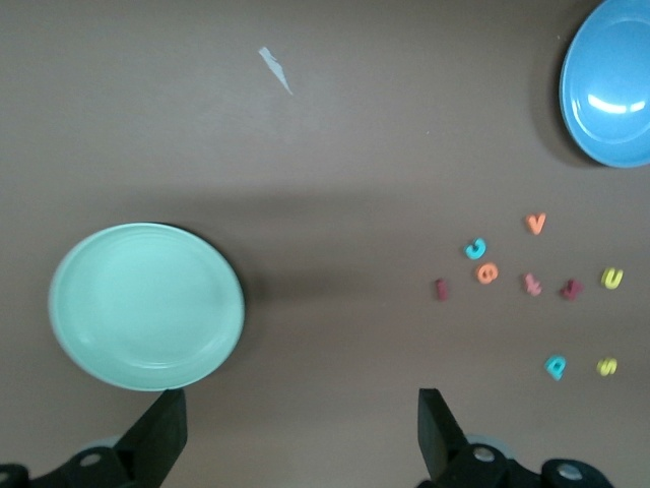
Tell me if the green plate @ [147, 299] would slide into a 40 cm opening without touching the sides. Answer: Yes
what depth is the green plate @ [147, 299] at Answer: The green plate @ [147, 299] is at a depth of 44.4 cm.
